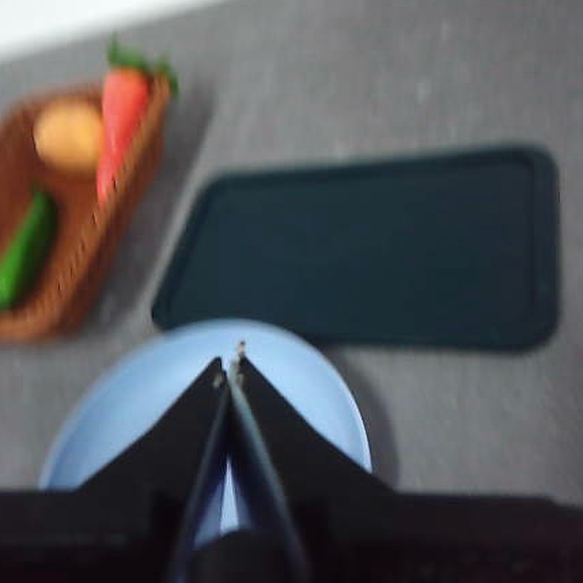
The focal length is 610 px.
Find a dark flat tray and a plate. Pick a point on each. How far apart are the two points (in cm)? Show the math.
Dark flat tray: at (382, 250), depth ≈ 41.8 cm
Plate: at (140, 405), depth ≈ 41.5 cm
Gap across the image ≈ 19.5 cm
Depth gap = 41.8 - 41.5 = 0.3 cm
Straight-line distance = √(gap across the image² + depth gap²) = √(19.5² + 0.3²) = 19.5 cm
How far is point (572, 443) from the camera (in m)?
0.304
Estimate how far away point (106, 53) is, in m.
0.783
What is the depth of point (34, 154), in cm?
63.8
